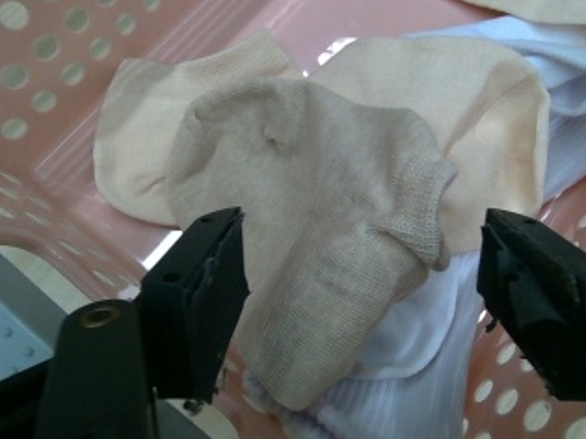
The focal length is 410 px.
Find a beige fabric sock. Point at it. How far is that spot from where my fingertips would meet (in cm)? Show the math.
Where the fingertips would meet: at (363, 242), depth ≈ 11.4 cm
Beige fabric sock: at (155, 88), depth ≈ 16.9 cm
Forward = object depth - fingertip depth = 16.9 - 11.4 = 5.5 cm
Right of the fingertips ≈ -8.3 cm
Down from the fingertips ≈ -6.1 cm
Total distance = sqrt(forward^2 + right^2 + down^2) = sqrt(5.5^2 + (-8.3)^2 + (-6.1)^2) = 11.7 cm
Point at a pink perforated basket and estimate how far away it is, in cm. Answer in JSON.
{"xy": [32, 51], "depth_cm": 14.0}
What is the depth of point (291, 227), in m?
0.135
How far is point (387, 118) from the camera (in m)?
0.119
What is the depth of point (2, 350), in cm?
7.7
